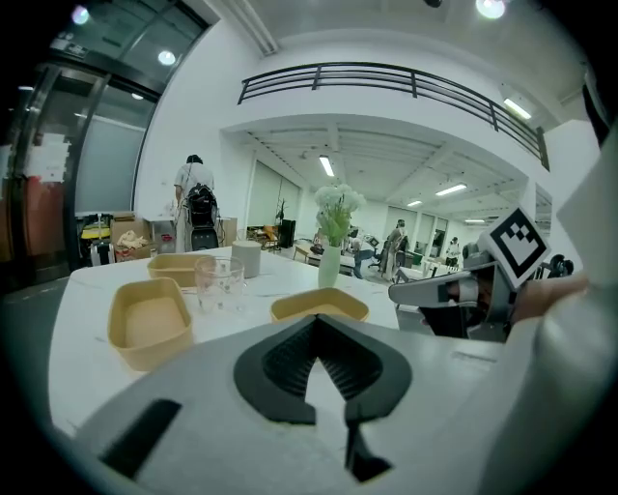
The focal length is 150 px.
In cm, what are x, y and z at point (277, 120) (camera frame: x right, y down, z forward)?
(-54.9, -190.9, 181.1)

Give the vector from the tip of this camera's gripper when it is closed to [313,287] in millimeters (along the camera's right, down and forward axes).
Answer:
(-8, 72, 300)

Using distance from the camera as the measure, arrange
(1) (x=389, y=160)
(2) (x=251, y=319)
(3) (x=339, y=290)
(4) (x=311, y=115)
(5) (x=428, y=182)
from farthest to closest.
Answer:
(5) (x=428, y=182) → (1) (x=389, y=160) → (4) (x=311, y=115) → (3) (x=339, y=290) → (2) (x=251, y=319)

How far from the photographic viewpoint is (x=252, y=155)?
3057 millimetres

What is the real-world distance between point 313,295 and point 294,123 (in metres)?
2.535

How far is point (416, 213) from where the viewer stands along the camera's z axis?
4751 mm

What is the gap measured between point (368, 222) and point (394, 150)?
3.058 meters

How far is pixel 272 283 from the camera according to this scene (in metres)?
0.385

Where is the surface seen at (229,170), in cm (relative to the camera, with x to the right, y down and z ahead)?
(-172.9, -151.8, 257.4)

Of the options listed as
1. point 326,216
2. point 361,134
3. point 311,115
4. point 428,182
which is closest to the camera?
point 326,216

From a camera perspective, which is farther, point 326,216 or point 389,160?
point 389,160

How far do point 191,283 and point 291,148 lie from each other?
153.00 inches

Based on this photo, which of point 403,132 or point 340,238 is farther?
point 403,132

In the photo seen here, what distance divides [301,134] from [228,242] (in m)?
2.706

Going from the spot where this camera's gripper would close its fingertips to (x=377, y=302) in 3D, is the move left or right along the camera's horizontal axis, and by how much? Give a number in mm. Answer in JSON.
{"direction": "right", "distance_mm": 171}

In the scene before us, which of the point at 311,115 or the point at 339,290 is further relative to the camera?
the point at 311,115

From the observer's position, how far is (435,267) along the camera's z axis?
4.980 feet

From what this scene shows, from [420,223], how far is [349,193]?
6050mm

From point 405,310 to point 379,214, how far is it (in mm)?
4096

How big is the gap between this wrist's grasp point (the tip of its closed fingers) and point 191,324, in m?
0.173

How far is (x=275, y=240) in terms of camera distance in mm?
4589

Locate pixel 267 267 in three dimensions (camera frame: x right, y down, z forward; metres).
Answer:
(-0.159, 0.081, 0.494)

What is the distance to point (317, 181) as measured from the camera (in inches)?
207.97

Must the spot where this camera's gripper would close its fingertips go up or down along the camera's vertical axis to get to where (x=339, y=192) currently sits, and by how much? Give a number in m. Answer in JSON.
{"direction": "up", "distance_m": 0.180}

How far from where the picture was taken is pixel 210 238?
1378 mm

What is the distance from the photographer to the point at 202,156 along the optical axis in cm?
191.5

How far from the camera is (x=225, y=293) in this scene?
0.213 metres
